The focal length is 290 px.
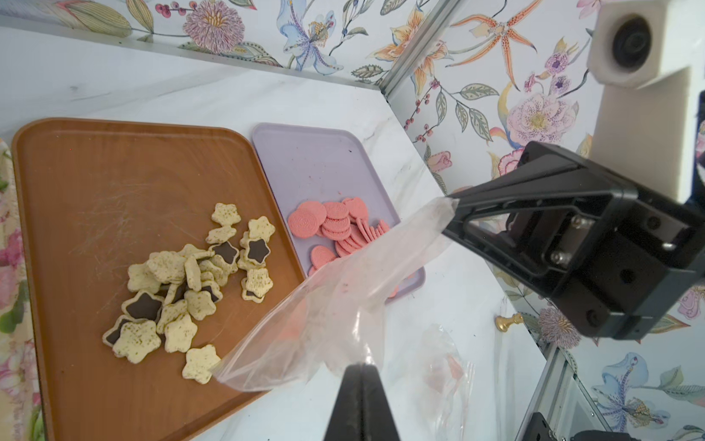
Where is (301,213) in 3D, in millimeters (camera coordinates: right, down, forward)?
(-70, -10, 400)

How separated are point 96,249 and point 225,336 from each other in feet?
0.442

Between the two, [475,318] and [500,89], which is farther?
[500,89]

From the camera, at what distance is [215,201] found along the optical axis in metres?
0.351

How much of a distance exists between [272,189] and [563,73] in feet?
1.922

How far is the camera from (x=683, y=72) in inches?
4.13

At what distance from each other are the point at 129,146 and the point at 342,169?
29.3 centimetres

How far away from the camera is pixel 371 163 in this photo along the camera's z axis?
0.574m

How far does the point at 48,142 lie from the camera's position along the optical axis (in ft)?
0.941

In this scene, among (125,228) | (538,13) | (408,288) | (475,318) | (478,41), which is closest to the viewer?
(125,228)

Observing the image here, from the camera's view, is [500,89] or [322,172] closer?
[322,172]

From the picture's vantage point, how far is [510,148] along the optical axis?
2.067 ft

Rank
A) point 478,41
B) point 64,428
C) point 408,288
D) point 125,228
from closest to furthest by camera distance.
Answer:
1. point 64,428
2. point 125,228
3. point 408,288
4. point 478,41

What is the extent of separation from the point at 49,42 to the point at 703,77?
1.803 feet

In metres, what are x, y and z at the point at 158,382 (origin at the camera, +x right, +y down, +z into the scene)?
(-0.161, 0.126, 0.246)

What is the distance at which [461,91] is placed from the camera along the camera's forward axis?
0.686 metres

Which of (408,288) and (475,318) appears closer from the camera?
(408,288)

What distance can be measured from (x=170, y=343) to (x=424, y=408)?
0.308 metres

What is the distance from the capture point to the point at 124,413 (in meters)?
0.227

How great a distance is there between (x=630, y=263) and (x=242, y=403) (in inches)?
11.65

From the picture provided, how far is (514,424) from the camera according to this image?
44.6cm

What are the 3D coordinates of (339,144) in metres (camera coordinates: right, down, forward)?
(-0.022, -0.133, 0.538)

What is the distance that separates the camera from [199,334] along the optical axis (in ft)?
0.913
